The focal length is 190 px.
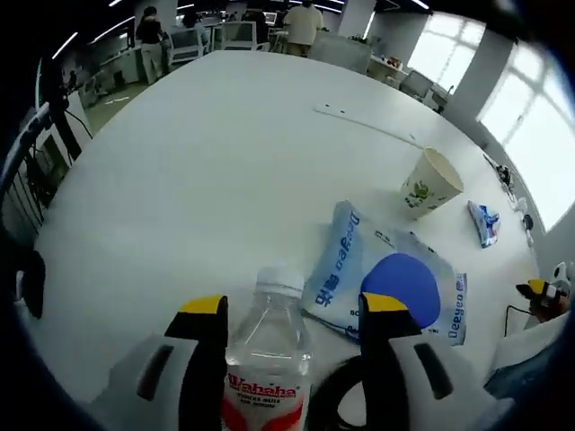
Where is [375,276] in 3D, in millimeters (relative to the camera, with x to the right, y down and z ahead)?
(75, 57, 155)

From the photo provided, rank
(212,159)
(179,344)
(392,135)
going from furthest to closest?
(392,135)
(212,159)
(179,344)

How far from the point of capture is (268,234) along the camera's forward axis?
17.3 cm

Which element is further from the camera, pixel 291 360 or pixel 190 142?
pixel 190 142

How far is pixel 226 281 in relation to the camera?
5.62 inches

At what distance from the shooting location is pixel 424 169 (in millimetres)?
174

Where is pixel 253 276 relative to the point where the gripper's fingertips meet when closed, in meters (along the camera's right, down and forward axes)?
(-0.030, 0.002, 0.026)

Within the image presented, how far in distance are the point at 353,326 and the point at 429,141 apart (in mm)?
532

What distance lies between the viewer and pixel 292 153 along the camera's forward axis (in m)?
0.241

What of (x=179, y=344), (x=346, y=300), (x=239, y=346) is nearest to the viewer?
(x=179, y=344)

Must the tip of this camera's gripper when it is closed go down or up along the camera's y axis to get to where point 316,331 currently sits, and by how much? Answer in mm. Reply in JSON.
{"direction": "down", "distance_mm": 47}

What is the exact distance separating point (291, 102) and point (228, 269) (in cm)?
32.3

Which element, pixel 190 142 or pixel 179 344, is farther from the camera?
pixel 190 142

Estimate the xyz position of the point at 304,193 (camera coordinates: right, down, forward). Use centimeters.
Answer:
(1.2, -2.2, 20.7)

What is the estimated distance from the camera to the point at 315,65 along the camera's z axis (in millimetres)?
575

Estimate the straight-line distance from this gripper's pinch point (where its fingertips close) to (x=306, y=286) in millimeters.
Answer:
18

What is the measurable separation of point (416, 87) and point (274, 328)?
10.632 feet

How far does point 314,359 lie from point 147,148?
0.321 meters

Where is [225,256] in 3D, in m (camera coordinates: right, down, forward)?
(-0.059, 0.037, 0.154)

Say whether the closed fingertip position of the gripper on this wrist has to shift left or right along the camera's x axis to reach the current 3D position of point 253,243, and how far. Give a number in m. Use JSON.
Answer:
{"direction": "left", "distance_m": 0.033}

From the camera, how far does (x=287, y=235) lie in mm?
177

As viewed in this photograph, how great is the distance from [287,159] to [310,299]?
0.547 feet

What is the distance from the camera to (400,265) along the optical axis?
16.5cm

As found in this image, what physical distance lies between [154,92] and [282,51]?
273.5 centimetres

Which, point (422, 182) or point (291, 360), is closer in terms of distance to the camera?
point (291, 360)

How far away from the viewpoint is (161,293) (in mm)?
122

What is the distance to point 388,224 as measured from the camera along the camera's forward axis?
209 millimetres
